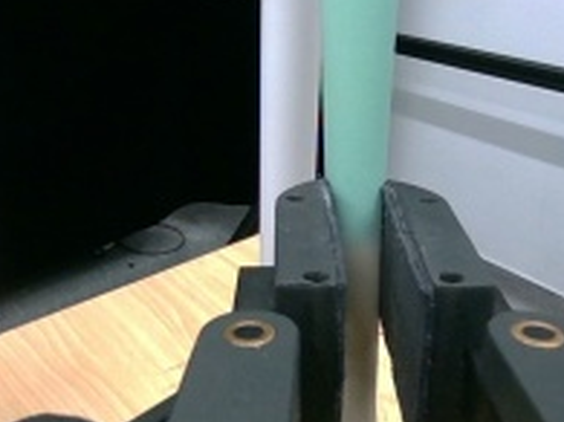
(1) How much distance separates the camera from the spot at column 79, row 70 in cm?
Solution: About 147.5 centimetres.
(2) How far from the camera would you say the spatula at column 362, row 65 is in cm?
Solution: Somewhere near 8.7 centimetres.
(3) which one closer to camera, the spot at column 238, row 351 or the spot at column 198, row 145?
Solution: Pretty sure it's the spot at column 238, row 351.
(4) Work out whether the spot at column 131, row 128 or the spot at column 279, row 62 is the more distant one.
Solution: the spot at column 131, row 128
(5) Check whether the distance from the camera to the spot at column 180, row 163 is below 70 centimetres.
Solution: No.
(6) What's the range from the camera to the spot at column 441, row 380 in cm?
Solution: The spot at column 441, row 380 sits about 7.9 centimetres away.
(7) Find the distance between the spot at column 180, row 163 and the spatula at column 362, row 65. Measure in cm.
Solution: Roughly 170.7 centimetres.
